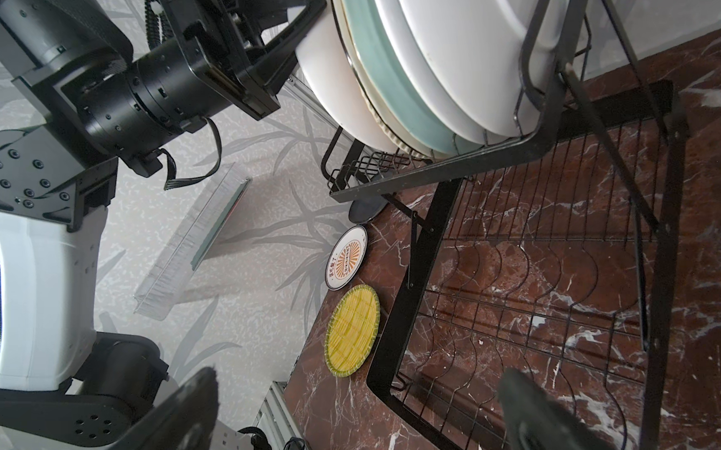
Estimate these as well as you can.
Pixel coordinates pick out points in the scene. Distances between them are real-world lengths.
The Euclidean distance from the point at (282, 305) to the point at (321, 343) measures 185 millimetres.
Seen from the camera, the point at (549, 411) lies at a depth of 74 millimetres.
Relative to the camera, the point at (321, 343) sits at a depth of 705 millimetres.
